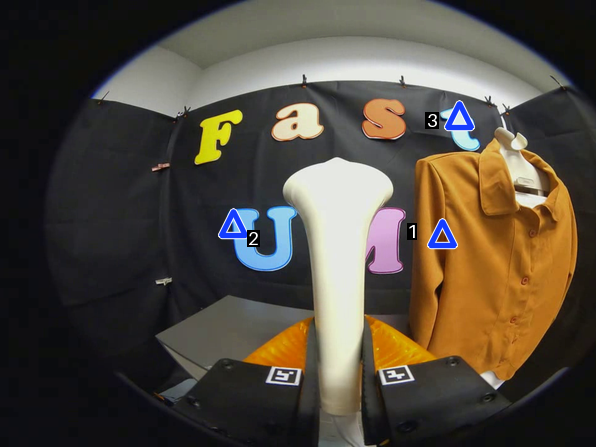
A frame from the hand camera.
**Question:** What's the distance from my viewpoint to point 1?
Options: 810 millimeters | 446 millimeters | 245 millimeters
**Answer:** 245 millimeters

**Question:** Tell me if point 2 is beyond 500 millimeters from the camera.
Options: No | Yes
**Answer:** Yes

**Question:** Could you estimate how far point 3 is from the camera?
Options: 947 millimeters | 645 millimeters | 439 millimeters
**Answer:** 645 millimeters

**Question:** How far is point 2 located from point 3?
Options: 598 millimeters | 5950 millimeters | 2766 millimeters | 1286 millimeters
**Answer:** 1286 millimeters

